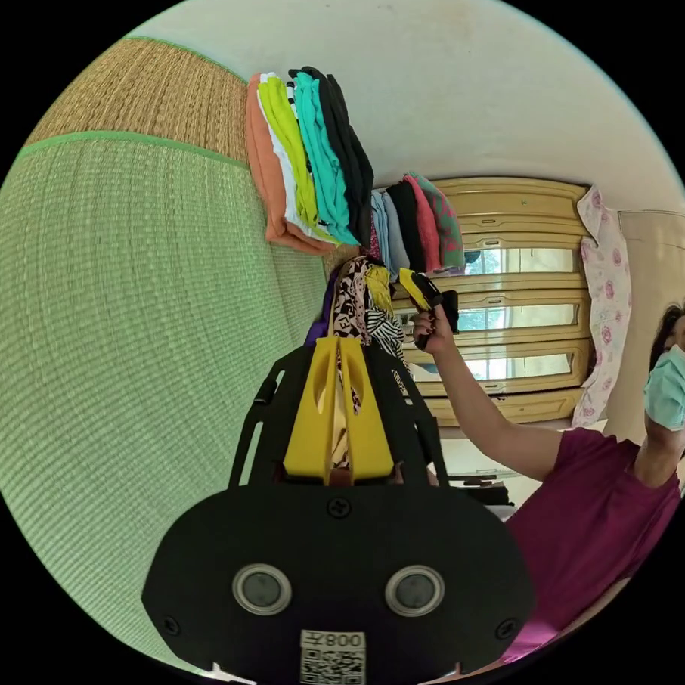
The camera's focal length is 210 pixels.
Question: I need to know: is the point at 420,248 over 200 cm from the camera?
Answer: no

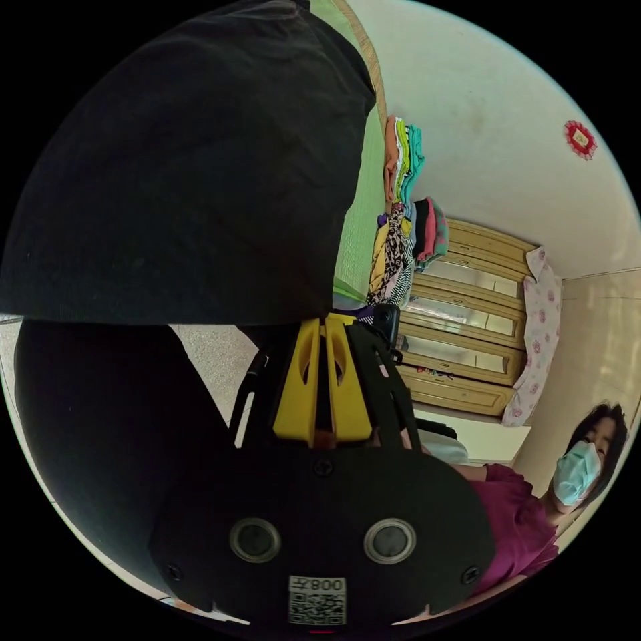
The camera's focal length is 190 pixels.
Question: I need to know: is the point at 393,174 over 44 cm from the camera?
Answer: yes

